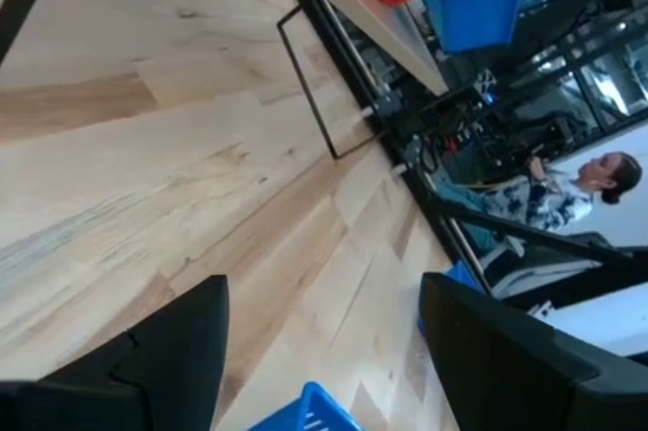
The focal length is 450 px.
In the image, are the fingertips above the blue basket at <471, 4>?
no

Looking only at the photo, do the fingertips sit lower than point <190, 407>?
no

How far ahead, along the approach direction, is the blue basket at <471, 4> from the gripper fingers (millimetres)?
342 millimetres

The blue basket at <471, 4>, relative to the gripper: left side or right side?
right

